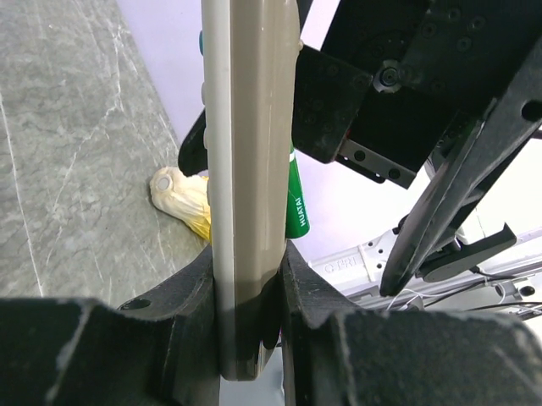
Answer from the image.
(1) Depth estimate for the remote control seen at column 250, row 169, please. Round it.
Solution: 8 centimeters
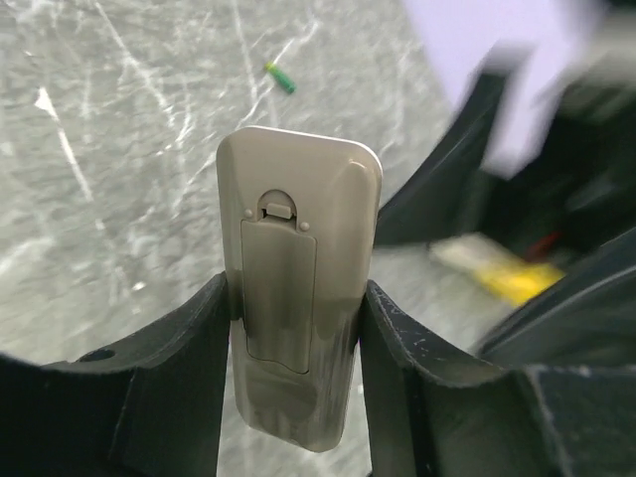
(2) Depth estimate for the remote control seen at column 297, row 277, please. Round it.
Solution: 12 centimeters
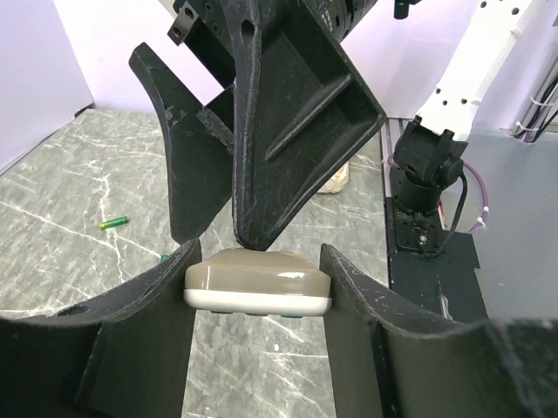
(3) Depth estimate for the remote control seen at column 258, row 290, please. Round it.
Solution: 11 centimeters
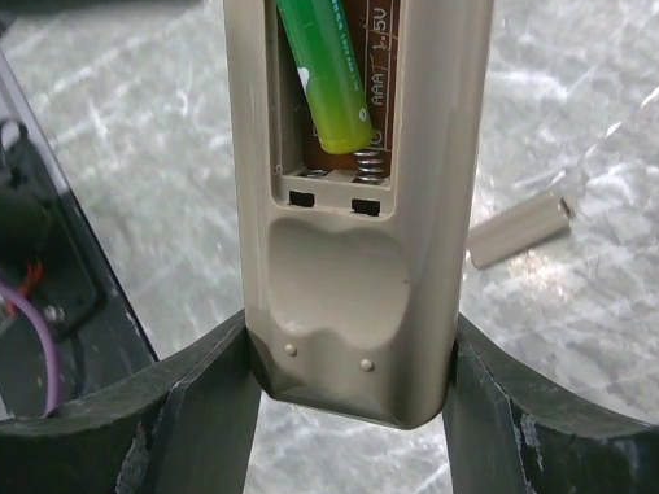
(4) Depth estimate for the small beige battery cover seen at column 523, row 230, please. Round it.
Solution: 27 centimeters
